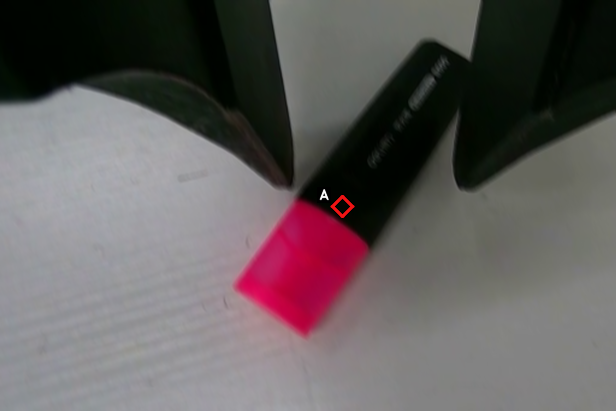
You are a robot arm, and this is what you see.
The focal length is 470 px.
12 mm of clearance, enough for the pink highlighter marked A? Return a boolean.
false

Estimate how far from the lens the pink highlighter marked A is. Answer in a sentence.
The depth of the pink highlighter marked A is 137 mm.

